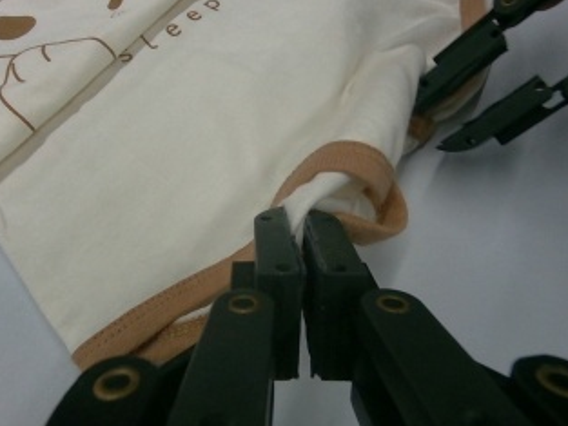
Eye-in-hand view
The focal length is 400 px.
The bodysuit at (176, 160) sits 17 centimetres from the camera.
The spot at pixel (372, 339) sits 6 centimetres from the camera.
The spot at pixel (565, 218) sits 17 centimetres from the camera.
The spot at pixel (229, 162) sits 17 centimetres from the camera.
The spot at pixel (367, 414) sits 7 centimetres from the camera.
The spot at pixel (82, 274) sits 14 centimetres from the camera.
